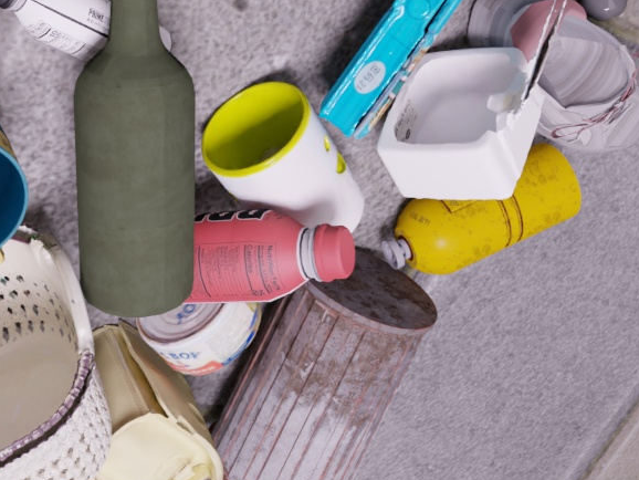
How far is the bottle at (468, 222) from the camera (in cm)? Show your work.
Edges: (384, 257), (575, 172)
Physical size ≈ 17.4 cm
Size in the image = sqrt((575 - 384)^2 + (257 - 172)^2) = 209 px
Focal length ≈ 1010 px
Depth = focal length * physical size / size in the image = 1010 * 17.4 / 209 = 84.1 cm
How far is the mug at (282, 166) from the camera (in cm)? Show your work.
Edges: (260, 82), (354, 231)
Physical size ≈ 12.6 cm
Size in the image = sqrt((354 - 260)^2 + (231 - 82)^2) = 176 px
Depth = focal length * physical size / size in the image = 1010 * 12.6 / 176 = 72.3 cm
